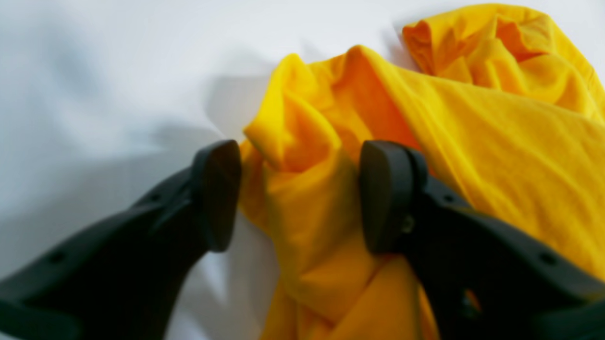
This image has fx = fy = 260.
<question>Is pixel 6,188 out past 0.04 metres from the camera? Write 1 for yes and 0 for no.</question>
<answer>1</answer>
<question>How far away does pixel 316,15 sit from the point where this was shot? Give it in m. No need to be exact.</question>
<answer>0.15</answer>
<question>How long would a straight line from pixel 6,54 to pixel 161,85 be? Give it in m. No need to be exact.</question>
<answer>0.06</answer>
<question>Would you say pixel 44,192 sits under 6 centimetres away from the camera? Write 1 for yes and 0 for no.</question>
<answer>0</answer>
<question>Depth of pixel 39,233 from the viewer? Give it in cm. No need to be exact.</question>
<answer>10</answer>
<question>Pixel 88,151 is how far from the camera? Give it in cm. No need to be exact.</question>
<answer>11</answer>
